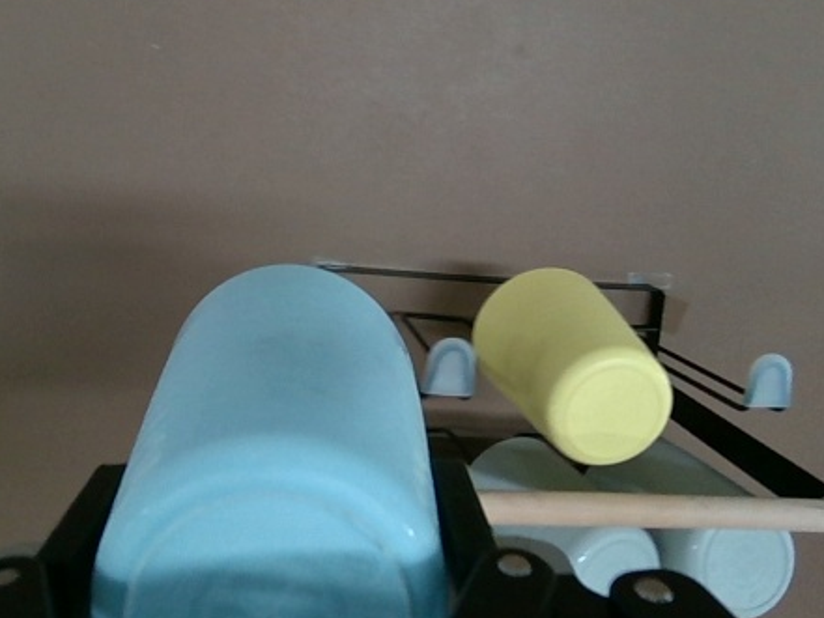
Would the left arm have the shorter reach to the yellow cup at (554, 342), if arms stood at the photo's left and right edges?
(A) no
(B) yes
(A)
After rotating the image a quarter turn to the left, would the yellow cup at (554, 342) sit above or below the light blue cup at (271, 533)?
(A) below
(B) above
(B)
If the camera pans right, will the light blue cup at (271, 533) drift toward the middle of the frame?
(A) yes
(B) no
(B)
